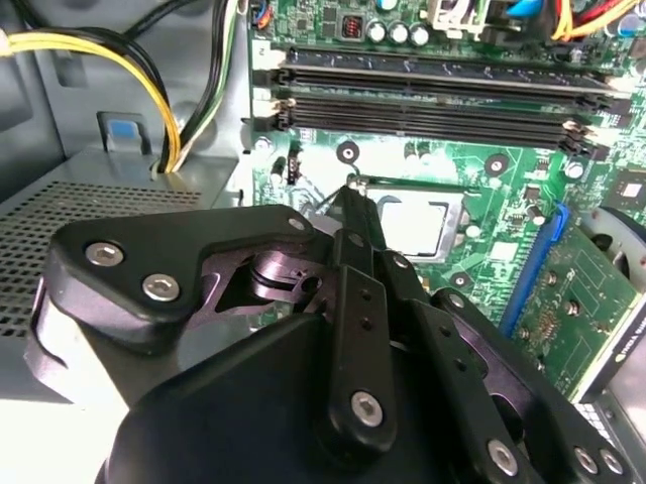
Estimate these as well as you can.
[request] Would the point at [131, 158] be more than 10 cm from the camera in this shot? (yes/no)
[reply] Yes.
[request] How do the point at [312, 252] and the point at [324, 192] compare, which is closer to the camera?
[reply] The point at [312, 252].
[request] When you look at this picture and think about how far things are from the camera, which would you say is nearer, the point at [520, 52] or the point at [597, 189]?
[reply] The point at [520, 52].
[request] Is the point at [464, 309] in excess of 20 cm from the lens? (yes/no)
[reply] No.
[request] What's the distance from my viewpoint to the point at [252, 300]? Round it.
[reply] 11 cm.
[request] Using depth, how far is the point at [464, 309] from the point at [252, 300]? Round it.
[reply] 6 cm.
